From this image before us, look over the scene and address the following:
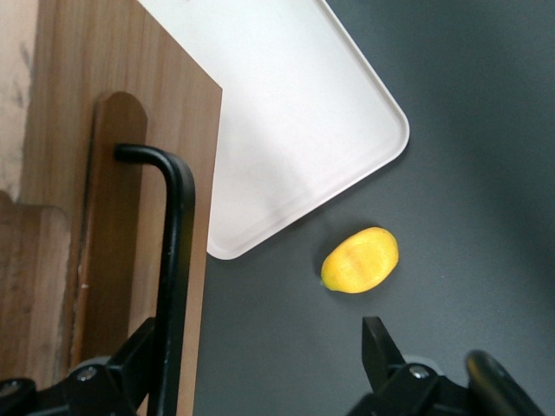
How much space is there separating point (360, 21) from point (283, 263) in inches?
11.20

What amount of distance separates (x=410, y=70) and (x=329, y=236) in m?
0.199

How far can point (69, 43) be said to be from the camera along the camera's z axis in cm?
11.5

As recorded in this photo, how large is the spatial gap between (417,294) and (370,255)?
0.078 meters

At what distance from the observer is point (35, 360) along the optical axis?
0.113 meters

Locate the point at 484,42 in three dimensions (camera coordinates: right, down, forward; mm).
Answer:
(209, -171, 341)

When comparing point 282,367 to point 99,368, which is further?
point 282,367

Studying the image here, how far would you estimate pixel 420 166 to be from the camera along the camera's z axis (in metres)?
0.353

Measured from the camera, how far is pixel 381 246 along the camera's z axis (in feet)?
1.072

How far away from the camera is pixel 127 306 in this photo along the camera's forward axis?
150 mm

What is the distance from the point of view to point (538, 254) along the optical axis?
1.080 feet

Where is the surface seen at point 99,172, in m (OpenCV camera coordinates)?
(-0.071, -0.014, 0.130)

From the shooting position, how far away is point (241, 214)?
395 millimetres

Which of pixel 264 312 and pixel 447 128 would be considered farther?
pixel 264 312

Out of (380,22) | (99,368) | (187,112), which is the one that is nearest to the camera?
(99,368)

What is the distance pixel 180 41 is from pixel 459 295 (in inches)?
17.22

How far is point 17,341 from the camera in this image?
0.360ft

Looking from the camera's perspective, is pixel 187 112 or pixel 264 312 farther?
pixel 264 312

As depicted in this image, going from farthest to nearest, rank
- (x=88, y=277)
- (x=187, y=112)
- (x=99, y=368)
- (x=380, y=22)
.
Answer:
(x=380, y=22) → (x=187, y=112) → (x=88, y=277) → (x=99, y=368)

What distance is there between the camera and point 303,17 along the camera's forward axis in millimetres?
379

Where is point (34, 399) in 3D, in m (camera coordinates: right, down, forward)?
(-0.070, 0.054, 0.093)

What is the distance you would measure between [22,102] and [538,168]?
406 mm

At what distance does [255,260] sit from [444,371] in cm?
23.4
